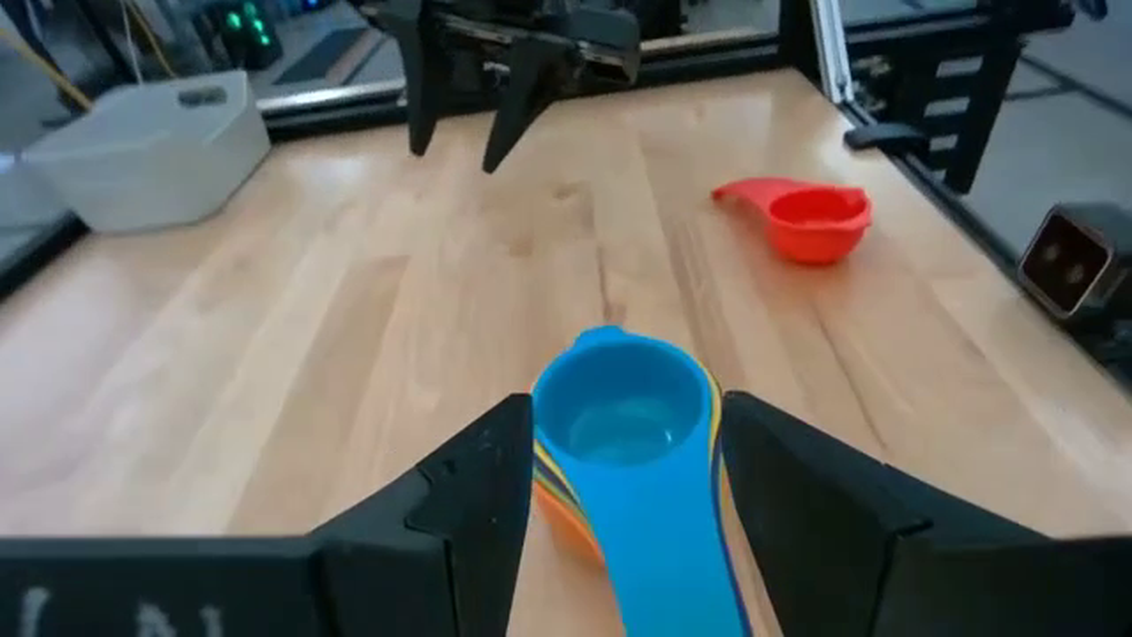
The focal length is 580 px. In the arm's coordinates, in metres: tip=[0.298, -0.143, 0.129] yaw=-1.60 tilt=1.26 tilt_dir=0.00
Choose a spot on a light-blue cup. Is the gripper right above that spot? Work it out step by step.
Light-blue cup: pixel (627, 395)
Spot straight below the gripper: (634, 615)
Offset right in the picture ≈ 0.004 m
Offset up in the picture ≈ 0.095 m
Picture right, in the arm's axes = (cos(yaw), sin(yaw)) = (cos(-1.60), sin(-1.60)) = (-0.029, -1.000)
Picture up, in the arm's axes = (-sin(yaw), cos(yaw)) = (1.000, -0.029)
Move = offset right × picture right + offset up × picture up = 0.004 × (-0.029, -1.000) + 0.095 × (1.000, -0.029) = (0.095, -0.007) m
Target = tip + move = (0.298, -0.143) + (0.095, -0.007) = (0.393, -0.150) m
Length of the move = √(0.095² + (-0.007)²) = 0.095 m
Lined up (within 0.02 m)? 0.095 ≥ 0.02, so no
